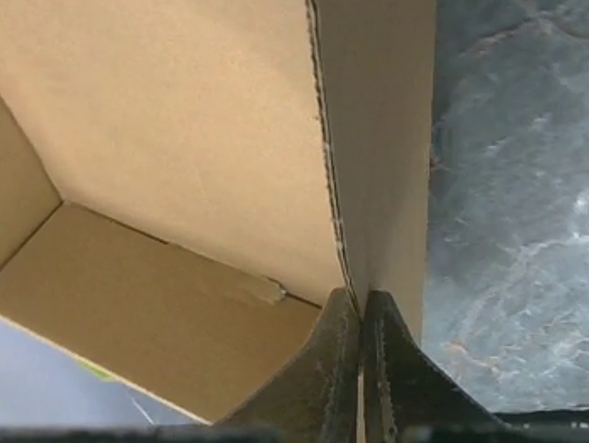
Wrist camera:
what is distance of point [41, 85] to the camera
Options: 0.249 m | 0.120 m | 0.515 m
0.249 m
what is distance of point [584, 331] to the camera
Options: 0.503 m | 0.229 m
0.229 m
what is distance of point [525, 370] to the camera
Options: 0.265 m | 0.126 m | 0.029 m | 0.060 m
0.265 m
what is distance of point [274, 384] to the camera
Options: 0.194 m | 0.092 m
0.092 m
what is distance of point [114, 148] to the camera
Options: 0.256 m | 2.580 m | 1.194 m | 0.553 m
0.256 m
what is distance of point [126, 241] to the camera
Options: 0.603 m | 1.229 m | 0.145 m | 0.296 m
0.296 m
